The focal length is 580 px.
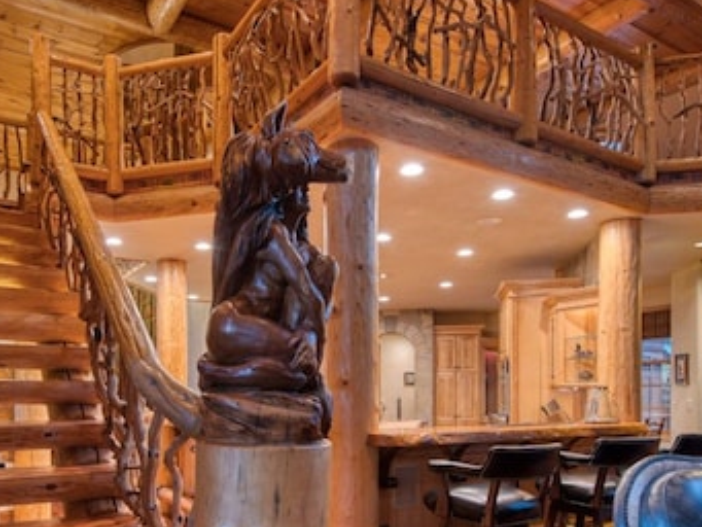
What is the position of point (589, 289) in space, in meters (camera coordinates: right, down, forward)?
(2.12, 0.25, 5.37)

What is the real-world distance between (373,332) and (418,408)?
7.30m

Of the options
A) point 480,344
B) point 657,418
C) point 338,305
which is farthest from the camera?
point 480,344

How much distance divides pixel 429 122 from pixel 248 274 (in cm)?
237

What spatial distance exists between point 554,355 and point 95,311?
4542mm

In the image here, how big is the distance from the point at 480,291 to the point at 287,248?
7592mm

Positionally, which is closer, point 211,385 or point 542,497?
point 211,385

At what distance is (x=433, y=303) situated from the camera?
965 cm

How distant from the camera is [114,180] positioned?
14.9 feet

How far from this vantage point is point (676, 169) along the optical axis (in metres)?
4.74

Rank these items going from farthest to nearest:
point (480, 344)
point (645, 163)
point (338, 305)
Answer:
point (480, 344) > point (645, 163) > point (338, 305)

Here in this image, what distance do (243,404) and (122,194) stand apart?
12.8ft

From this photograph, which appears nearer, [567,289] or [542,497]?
[542,497]

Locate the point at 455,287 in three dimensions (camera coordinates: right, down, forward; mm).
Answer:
(1428, 352, 8150)

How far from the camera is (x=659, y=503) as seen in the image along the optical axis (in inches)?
62.9

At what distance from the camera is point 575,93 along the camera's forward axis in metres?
4.39

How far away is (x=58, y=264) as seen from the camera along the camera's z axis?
11.6 feet

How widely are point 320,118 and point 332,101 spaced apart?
6.0 inches

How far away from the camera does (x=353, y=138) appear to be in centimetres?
318

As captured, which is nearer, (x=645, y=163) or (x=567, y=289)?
(x=645, y=163)

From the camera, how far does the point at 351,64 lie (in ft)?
9.95

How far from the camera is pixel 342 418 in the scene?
10.1 feet

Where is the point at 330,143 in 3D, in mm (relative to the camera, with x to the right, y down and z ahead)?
(-125, -649, 3184)
